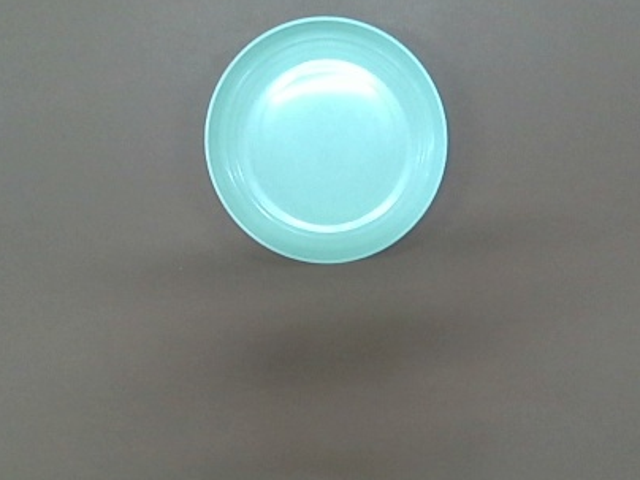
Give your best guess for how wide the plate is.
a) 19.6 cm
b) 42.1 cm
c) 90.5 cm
a) 19.6 cm
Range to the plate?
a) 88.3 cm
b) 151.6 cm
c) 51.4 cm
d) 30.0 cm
c) 51.4 cm
